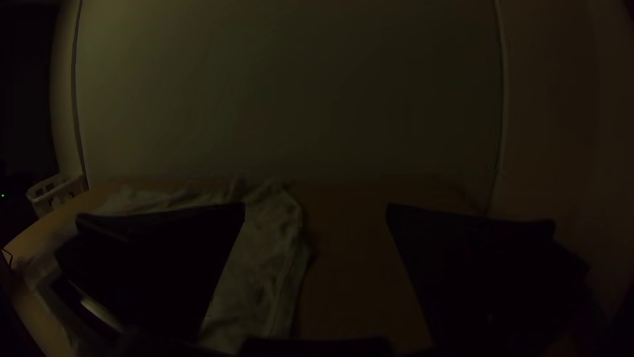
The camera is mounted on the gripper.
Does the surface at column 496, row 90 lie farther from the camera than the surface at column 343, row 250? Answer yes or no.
Yes

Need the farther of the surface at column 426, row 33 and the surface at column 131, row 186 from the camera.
The surface at column 131, row 186

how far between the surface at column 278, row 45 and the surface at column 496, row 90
65.0 cm

